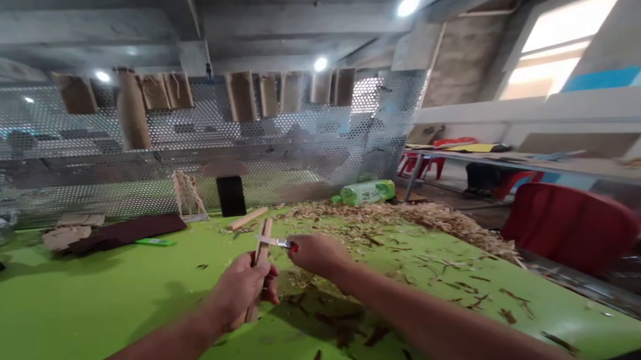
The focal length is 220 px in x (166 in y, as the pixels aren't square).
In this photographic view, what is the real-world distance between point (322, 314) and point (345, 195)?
1.804ft

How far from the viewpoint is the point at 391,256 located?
50.4cm

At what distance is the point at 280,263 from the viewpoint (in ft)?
1.43

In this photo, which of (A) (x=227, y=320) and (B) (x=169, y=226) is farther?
(B) (x=169, y=226)

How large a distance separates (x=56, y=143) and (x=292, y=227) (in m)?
3.15

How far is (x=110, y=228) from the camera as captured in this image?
0.49 m

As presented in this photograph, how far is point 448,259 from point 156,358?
1.786ft

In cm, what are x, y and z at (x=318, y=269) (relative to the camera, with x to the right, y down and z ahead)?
(0.0, 18.0, 32.8)

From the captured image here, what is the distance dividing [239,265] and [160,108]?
1.802 feet

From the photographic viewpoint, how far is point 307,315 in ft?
0.99

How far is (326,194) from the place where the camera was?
0.91 meters

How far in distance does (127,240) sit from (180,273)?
249 mm

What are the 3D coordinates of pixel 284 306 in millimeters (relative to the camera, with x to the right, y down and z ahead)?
(-51, 265, 315)

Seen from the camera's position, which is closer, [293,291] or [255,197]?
[293,291]

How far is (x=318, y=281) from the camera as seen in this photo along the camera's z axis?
0.39m

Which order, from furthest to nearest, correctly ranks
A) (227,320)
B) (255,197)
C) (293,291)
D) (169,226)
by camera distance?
(255,197) > (169,226) > (293,291) > (227,320)

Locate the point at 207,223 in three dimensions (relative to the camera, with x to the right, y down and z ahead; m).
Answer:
(-0.332, 0.168, 0.595)

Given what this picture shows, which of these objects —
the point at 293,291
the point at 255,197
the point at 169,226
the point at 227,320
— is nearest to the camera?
the point at 227,320

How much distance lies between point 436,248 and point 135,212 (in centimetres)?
88.3

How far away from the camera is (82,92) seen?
16.56 inches

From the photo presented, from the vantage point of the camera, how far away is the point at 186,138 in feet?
16.73

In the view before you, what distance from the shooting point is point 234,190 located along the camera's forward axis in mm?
669

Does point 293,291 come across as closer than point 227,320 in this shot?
No
